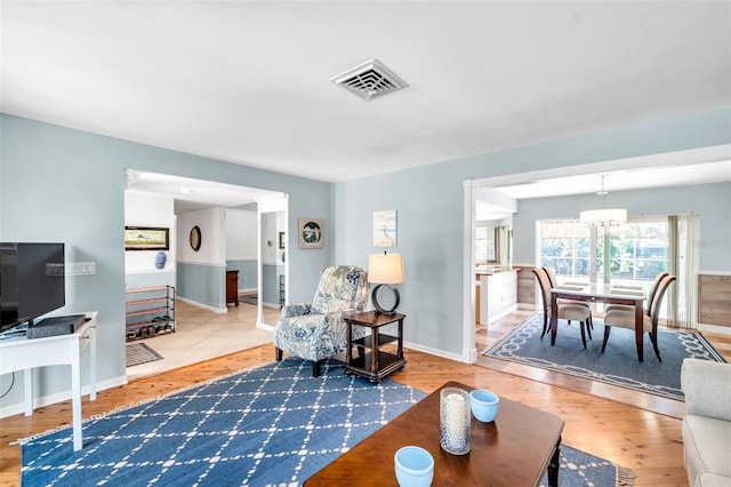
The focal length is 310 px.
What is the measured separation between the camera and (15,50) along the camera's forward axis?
1.64m

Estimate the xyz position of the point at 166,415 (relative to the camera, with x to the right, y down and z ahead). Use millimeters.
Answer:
(-1570, 1354, 2473)

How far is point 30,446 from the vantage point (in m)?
2.10

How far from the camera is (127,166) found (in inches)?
120

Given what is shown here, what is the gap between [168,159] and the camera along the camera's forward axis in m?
3.30

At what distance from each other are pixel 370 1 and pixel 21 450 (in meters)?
3.38

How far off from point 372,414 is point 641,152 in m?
3.07

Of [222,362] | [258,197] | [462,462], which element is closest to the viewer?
[462,462]

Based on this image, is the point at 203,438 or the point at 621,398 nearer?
the point at 203,438

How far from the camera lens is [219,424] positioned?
92.7 inches

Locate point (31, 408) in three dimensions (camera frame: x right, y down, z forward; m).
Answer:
(-2.67, 1.32, 2.51)

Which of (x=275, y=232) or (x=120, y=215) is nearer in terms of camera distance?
(x=120, y=215)

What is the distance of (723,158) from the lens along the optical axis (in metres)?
2.34

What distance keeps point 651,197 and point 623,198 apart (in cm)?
38

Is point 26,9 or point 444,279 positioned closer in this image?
point 26,9

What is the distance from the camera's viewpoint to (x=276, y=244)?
21.7 feet

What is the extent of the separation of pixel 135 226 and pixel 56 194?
2.58m

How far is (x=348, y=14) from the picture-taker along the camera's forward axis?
137 centimetres

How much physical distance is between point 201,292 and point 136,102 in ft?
17.2

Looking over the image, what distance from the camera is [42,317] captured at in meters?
2.62

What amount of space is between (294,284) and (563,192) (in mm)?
5083

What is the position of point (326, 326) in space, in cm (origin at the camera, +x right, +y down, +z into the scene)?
(-40, 83, 316)

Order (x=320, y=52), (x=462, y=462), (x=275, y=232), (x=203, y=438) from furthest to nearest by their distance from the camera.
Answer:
(x=275, y=232) > (x=203, y=438) > (x=320, y=52) > (x=462, y=462)
